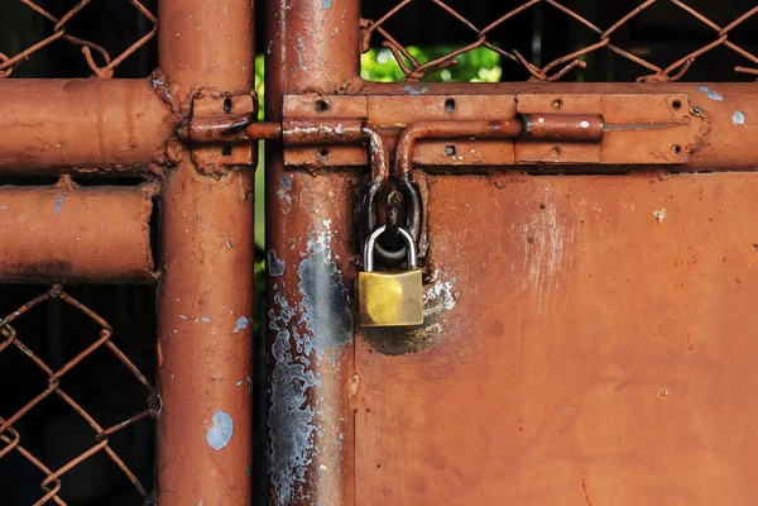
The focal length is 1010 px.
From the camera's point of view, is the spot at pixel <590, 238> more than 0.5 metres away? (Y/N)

Y

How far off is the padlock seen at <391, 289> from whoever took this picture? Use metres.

Approximately 0.623 metres

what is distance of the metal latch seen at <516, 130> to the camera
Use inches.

Approximately 26.0 inches

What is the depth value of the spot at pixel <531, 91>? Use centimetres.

Approximately 68.3 centimetres

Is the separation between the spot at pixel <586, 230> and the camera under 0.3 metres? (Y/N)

N

